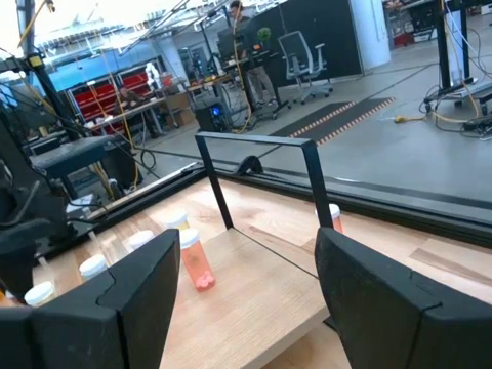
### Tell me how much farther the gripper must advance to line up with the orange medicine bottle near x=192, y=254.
20.3cm

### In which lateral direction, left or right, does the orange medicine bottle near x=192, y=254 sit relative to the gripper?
left

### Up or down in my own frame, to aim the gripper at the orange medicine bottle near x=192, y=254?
down

